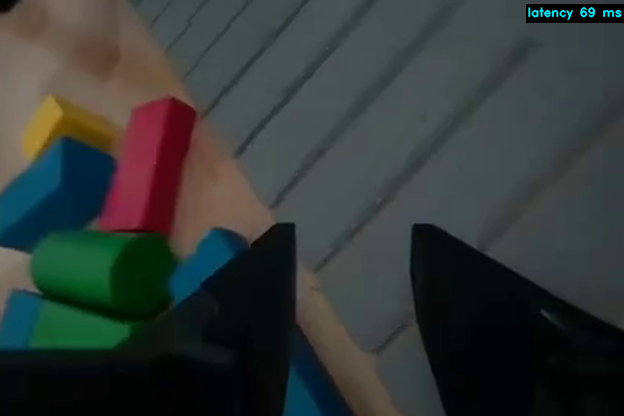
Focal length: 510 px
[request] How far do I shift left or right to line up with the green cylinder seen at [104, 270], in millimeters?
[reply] Left by 87 mm.
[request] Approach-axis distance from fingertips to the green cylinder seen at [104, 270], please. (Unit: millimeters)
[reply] 70 mm.
